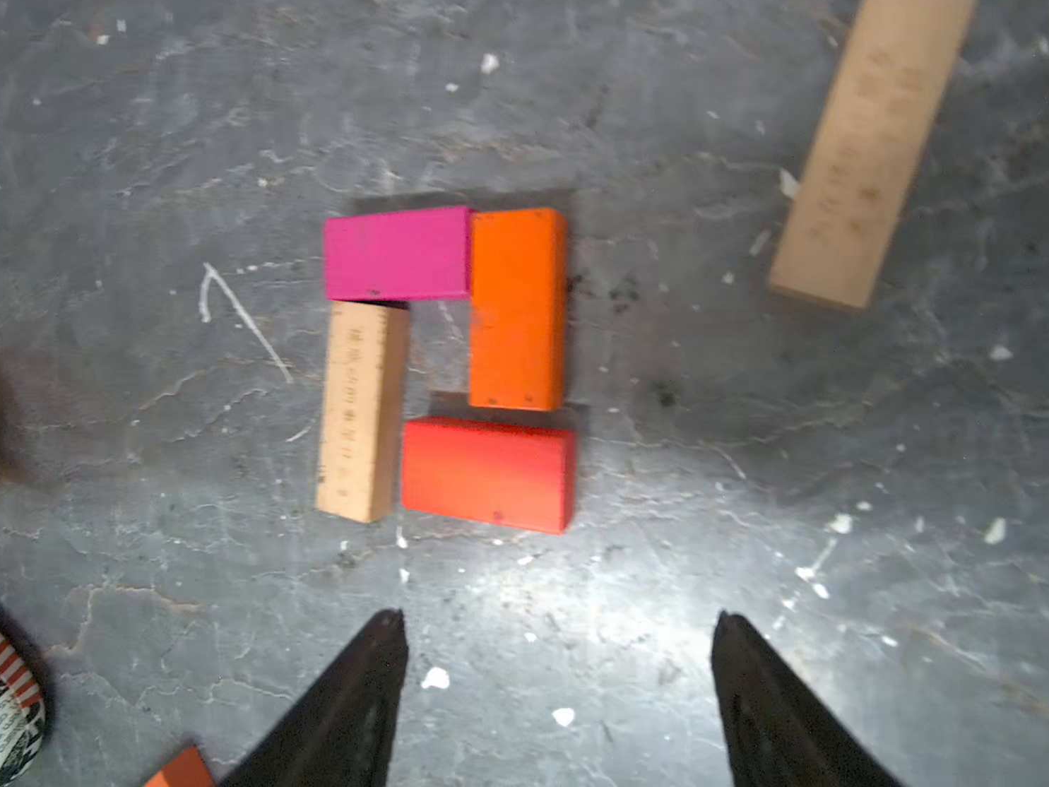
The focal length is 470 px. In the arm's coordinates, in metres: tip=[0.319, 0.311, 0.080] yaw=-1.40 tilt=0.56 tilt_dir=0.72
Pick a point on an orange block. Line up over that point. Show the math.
Orange block: pixel (517, 332)
Spot straight below the gripper: (630, 527)
Error right in the image ≈ -0.034 m
Error up in the image ≈ 0.061 m
Image right, in the arm's axes = (cos(yaw), sin(yaw)) = (cos(-1.40), sin(-1.40)) = (0.170, -0.985)
Image up, in the arm's axes = (-sin(yaw), cos(yaw)) = (0.985, 0.170)
Move = error right × image right + error up × image up = -0.034 × (0.170, -0.985) + 0.061 × (0.985, 0.170) = (0.054, 0.044) m
Goal = tip + move = (0.319, 0.311) + (0.054, 0.044) = (0.373, 0.355) m
Length of the move = √(0.054² + 0.044²) = 0.070 m
Already lined up (within 0.02 m)? 0.070 ≥ 0.02, so no
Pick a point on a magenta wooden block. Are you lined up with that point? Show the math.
Magenta wooden block: pixel (390, 255)
Spot straight below the gripper: (630, 527)
Error right in the image ≈ -0.083 m
Error up in the image ≈ 0.086 m
Image right, in the arm's axes = (cos(yaw), sin(yaw)) = (cos(-1.40), sin(-1.40)) = (0.170, -0.985)
Image up, in the arm's axes = (-sin(yaw), cos(yaw)) = (0.985, 0.170)
Move = error right × image right + error up × image up = -0.083 × (0.170, -0.985) + 0.086 × (0.985, 0.170) = (0.071, 0.096) m
Goal = tip + move = (0.319, 0.311) + (0.071, 0.096) = (0.390, 0.407) m
Length of the move = √(0.071² + 0.096²) = 0.119 m
Lined up (within 0.02 m)? 0.119 ≥ 0.02, so no
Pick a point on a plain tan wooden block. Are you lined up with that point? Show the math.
Plain tan wooden block: pixel (908, 32)
Spot straight below the gripper: (630, 527)
Error right in the image ≈ 0.073 m
Error up in the image ≈ 0.130 m
Image right, in the arm's axes = (cos(yaw), sin(yaw)) = (cos(-1.40), sin(-1.40)) = (0.170, -0.985)
Image up, in the arm's axes = (-sin(yaw), cos(yaw)) = (0.985, 0.170)
Move = error right × image right + error up × image up = 0.073 × (0.170, -0.985) + 0.130 × (0.985, 0.170) = (0.140, -0.050) m
Goal = tip + move = (0.319, 0.311) + (0.140, -0.050) = (0.459, 0.261) m
Length of the move = √(0.140² + (-0.050)²) = 0.149 m
Lined up (within 0.02 m)? 0.149 ≥ 0.02, so no
